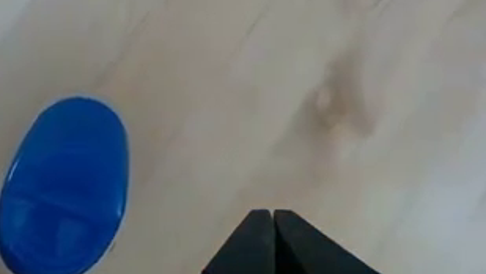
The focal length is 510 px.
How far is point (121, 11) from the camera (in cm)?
26.3
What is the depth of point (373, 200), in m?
0.34
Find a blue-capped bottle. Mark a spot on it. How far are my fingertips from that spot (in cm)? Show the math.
Where the fingertips would meet: at (265, 236), depth ≈ 11.0 cm
Blue-capped bottle: at (63, 189), depth ≈ 18.7 cm
Forward = object depth - fingertip depth = 18.7 - 11.0 = 7.7 cm
Right of the fingertips ≈ -6.7 cm
Down from the fingertips ≈ -0.3 cm
Straight-line distance = √(forward² + right² + down²) = √(7.7² + (-6.7)² + (-0.3)²) = 10.2 cm
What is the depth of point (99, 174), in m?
0.19
